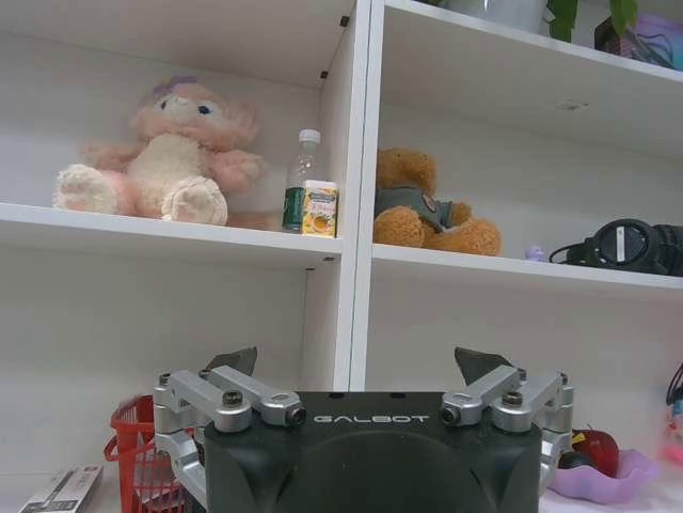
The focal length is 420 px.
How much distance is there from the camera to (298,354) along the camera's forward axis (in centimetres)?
71.1

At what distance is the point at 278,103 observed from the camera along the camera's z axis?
0.754 m

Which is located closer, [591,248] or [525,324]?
[591,248]

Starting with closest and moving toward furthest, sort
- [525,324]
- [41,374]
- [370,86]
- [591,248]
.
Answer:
1. [370,86]
2. [41,374]
3. [591,248]
4. [525,324]

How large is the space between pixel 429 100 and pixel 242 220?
425 millimetres

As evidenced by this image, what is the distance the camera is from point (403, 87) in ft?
2.469

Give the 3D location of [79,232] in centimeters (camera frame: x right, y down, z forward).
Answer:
(-28.5, -3.0, 46.1)

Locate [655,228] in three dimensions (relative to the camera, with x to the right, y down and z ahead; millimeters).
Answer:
(544, -54, 704)

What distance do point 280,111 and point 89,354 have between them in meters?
0.510

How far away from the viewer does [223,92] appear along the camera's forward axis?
2.400 feet

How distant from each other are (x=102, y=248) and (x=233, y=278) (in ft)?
0.657

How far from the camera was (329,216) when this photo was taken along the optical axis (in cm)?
53.6

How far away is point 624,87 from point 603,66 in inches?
3.42

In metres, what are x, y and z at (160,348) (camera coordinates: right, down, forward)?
(-0.279, 0.141, 0.660)

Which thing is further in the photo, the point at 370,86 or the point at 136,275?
the point at 136,275

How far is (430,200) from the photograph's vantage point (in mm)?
689

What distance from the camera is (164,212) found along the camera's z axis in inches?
19.17

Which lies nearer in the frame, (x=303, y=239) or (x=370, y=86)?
(x=303, y=239)

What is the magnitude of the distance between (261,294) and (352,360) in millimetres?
269

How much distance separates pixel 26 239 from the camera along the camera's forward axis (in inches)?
21.24

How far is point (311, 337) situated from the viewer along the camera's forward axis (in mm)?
645

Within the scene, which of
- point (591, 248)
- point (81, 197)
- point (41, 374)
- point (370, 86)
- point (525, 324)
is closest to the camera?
point (81, 197)

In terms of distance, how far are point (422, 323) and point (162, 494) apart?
487 millimetres
